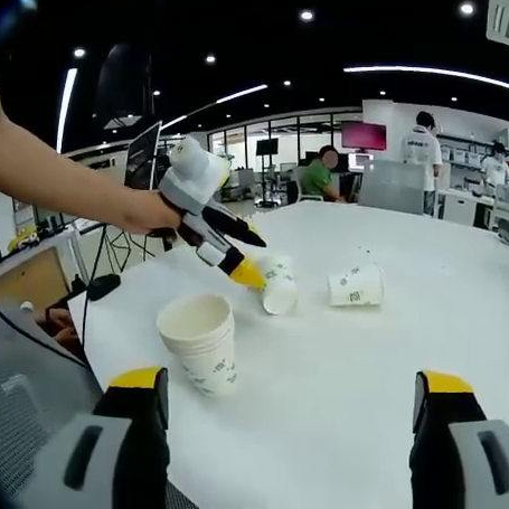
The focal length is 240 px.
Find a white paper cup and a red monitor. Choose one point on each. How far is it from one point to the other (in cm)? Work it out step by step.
White paper cup: at (359, 285), depth ≈ 34.2 cm
Red monitor: at (359, 134), depth ≈ 266.4 cm
Offset across the image ≈ 184.3 cm
Depth offset = 266.4 - 34.2 = 232.2 cm
Total distance = √(offset across the image² + depth offset²) = √(184.3² + 232.2²) = 296.5 cm
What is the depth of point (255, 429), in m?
0.184
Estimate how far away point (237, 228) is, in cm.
34.7
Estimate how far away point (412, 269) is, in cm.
49.0
